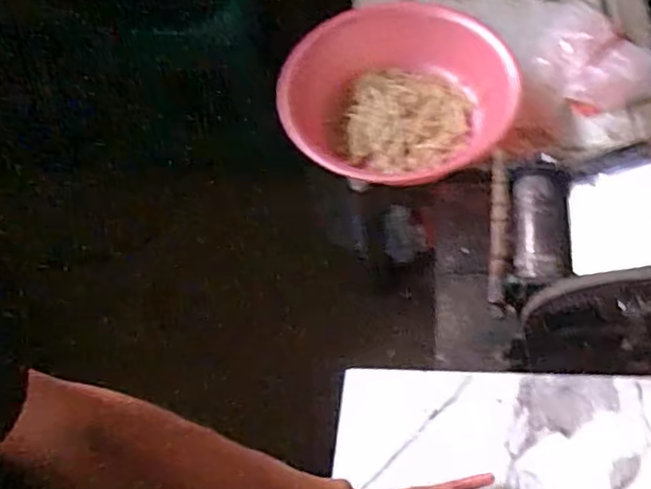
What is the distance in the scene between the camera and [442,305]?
38.81 inches

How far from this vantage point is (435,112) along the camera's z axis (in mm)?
1196

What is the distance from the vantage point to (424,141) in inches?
45.65

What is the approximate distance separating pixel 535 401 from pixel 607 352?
26.4cm

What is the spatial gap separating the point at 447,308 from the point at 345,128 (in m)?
0.433

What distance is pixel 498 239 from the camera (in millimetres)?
764

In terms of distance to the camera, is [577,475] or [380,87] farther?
[380,87]

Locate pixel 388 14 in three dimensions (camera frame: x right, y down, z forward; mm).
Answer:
(127, -446, 1205)

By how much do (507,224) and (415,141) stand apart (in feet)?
1.385

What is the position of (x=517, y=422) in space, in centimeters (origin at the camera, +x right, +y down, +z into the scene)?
(20.5, 18.9, 64.7)

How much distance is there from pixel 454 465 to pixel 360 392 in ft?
0.423

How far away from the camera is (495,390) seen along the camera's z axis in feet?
2.189

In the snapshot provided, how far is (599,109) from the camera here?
1.138 m

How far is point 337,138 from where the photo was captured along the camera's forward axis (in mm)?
1231

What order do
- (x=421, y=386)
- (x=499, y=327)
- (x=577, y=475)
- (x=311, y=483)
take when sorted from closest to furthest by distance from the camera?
(x=311, y=483)
(x=577, y=475)
(x=421, y=386)
(x=499, y=327)

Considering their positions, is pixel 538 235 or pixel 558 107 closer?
pixel 538 235

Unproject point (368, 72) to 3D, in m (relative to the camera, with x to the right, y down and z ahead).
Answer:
(0.092, -0.350, 1.273)

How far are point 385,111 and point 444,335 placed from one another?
1.510ft

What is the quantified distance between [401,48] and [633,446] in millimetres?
882

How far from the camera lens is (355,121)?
3.990 ft

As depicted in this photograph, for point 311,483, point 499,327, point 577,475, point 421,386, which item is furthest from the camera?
point 499,327

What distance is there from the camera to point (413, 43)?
1222 millimetres
